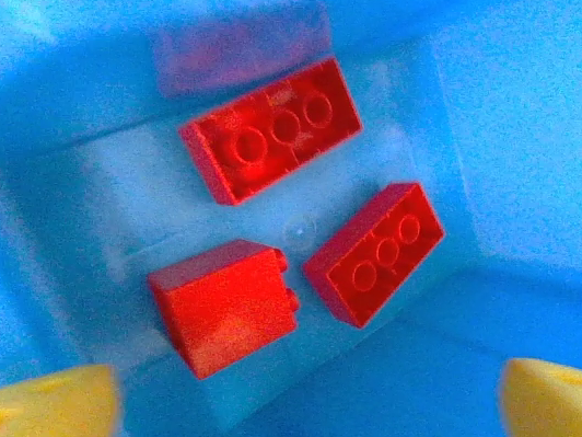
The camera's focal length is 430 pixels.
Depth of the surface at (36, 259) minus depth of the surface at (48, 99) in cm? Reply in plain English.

The surface at (36, 259) sits 6.9 cm further back.

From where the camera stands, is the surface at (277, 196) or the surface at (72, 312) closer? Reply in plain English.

The surface at (72, 312) sits closer.

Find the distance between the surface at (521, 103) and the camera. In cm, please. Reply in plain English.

Close to 19.5 cm.

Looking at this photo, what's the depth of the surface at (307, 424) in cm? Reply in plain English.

It's 16.7 cm away.

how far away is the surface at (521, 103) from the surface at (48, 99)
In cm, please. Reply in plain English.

19.6 cm or so.

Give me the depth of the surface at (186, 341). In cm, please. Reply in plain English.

Estimated at 13.5 cm.

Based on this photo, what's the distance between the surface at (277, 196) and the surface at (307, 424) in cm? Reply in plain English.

The distance is about 9.2 cm.

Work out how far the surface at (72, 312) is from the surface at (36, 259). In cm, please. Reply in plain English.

It comes to 2.2 cm.

